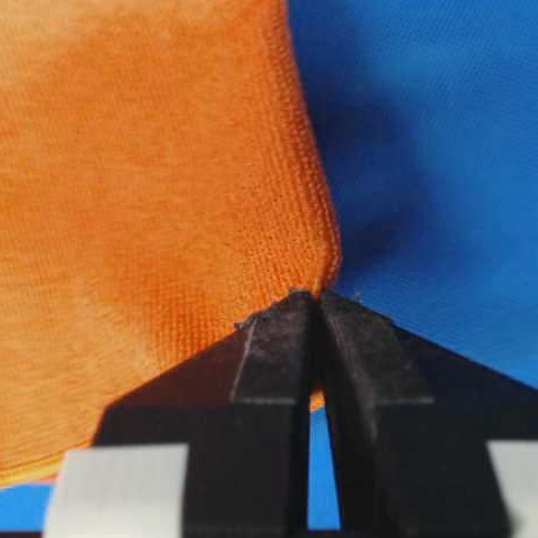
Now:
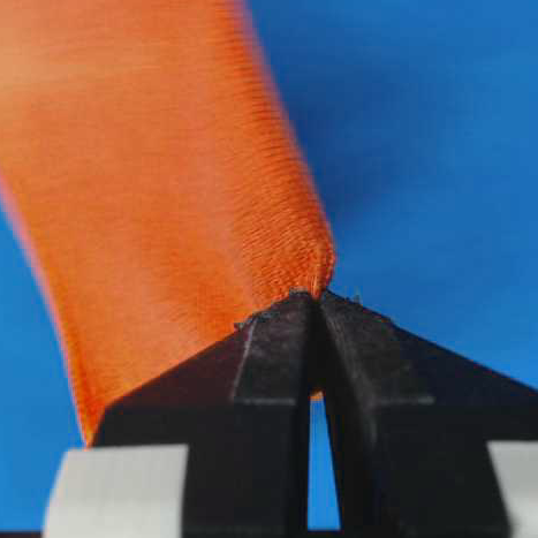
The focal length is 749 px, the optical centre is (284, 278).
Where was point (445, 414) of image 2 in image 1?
on the gripper
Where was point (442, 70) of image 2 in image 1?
out of view
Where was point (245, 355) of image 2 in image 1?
on the gripper
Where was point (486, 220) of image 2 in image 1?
out of view
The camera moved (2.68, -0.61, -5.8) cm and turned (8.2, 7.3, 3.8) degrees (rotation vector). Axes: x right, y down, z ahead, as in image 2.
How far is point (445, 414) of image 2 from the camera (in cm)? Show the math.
In image 1: it moves with the camera, so can't triangulate
Estimated depth ≈ 8.4 cm
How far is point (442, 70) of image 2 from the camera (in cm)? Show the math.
In image 1: out of view, so can't triangulate
Estimated depth ≈ 29.9 cm
